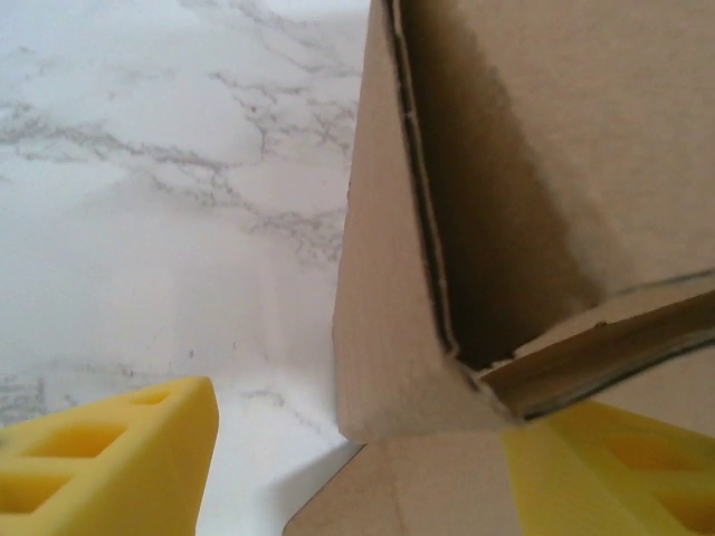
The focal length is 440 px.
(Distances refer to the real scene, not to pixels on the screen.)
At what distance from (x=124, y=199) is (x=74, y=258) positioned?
34mm

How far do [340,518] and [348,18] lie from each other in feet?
0.824

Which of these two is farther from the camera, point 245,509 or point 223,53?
point 223,53

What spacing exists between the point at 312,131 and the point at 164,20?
0.103 meters

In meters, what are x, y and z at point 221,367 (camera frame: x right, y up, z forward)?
(-0.057, -0.043, 0.186)

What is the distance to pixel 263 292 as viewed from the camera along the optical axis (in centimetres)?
19.7

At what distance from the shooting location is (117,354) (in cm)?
18.3

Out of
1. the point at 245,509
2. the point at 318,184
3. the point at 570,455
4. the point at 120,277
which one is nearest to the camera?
the point at 570,455

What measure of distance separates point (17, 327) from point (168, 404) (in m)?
0.151

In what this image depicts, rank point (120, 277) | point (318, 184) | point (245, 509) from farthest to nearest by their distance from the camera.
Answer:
point (318, 184) > point (120, 277) > point (245, 509)

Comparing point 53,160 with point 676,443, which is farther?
point 53,160

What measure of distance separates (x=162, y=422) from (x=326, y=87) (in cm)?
20.0

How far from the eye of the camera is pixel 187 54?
22.8cm

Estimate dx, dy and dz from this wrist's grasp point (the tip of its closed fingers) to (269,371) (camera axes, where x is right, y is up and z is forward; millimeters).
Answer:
(-38, -15, 92)

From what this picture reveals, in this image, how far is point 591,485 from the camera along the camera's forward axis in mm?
60

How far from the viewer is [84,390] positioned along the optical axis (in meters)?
0.178

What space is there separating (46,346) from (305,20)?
0.207 m

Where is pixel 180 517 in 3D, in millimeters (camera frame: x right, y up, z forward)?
(-32, -46, 79)

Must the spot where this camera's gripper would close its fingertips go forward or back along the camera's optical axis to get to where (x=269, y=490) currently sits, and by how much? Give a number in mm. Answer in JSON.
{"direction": "forward", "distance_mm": 79}

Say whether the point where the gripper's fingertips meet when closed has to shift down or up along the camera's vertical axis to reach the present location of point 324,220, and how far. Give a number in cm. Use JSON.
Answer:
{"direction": "up", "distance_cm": 5.1}

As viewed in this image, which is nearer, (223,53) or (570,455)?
(570,455)

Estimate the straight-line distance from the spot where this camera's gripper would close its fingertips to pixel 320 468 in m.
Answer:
0.100

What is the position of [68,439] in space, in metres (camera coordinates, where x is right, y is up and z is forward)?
(-0.046, -0.028, 0.070)

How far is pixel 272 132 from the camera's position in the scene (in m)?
0.220

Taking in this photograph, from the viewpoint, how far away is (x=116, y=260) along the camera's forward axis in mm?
194

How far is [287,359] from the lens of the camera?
0.189 m

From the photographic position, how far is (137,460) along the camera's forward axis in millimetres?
64
